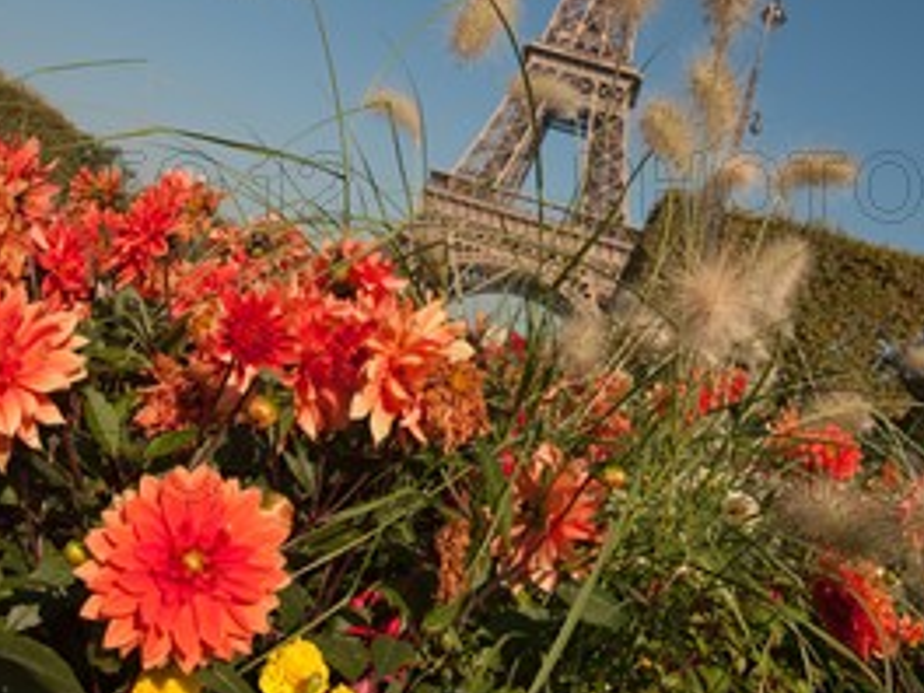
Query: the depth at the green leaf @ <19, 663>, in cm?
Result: Estimated at 61.1 cm.
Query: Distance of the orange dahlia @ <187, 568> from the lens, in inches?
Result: It's roughly 24.1 in from the lens.
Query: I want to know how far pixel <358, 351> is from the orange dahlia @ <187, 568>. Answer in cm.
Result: That's roughly 19.2 cm.
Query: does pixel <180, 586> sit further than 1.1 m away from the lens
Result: No.
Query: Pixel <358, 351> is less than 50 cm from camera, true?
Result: No.
